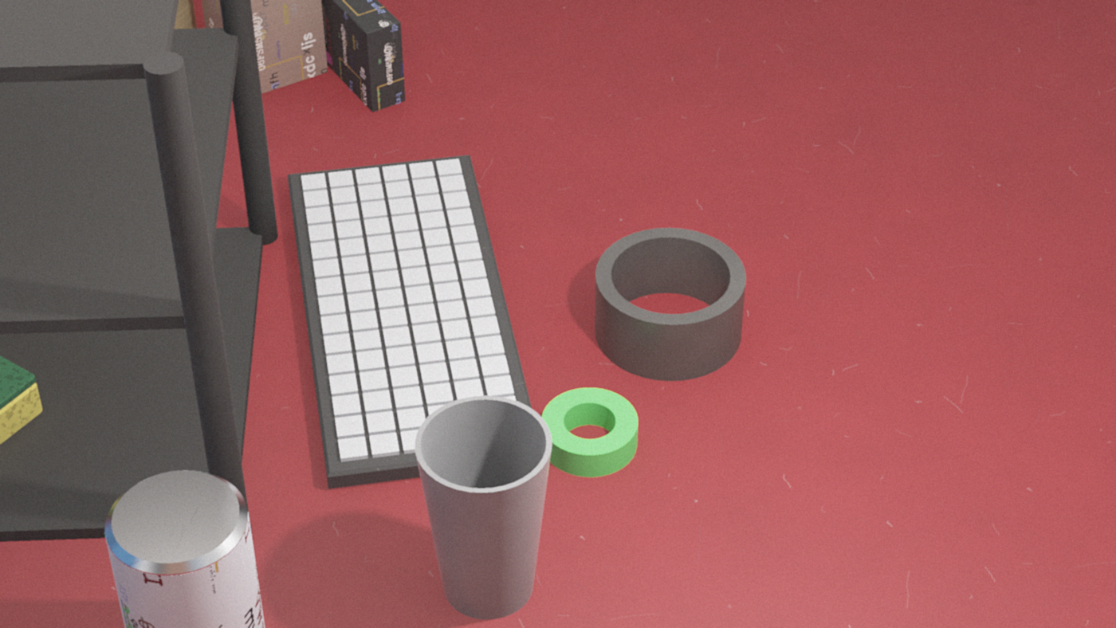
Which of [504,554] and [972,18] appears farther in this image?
[972,18]

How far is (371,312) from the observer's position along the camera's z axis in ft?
4.393

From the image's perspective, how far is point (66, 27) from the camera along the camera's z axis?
3.349ft

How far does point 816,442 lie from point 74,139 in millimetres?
483

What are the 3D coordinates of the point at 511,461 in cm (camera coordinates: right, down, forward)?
(-2.6, 8.3, 115.8)

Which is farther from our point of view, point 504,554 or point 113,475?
point 113,475

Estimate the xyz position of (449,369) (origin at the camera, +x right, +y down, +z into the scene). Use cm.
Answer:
(-6.8, 3.5, 130.3)

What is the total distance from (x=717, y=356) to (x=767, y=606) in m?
0.197

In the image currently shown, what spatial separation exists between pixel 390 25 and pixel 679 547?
48.8 cm

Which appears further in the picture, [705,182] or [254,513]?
[705,182]

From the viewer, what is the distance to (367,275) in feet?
4.485

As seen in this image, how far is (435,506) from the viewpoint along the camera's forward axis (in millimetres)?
1110

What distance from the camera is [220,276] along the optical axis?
54.28 inches

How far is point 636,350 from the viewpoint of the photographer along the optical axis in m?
1.305

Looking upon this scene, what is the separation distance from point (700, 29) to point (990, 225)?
308mm

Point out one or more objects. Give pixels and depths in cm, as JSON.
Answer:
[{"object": "box", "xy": [365, 50], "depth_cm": 150.1}]

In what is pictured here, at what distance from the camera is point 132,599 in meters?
1.076

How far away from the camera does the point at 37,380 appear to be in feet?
4.275
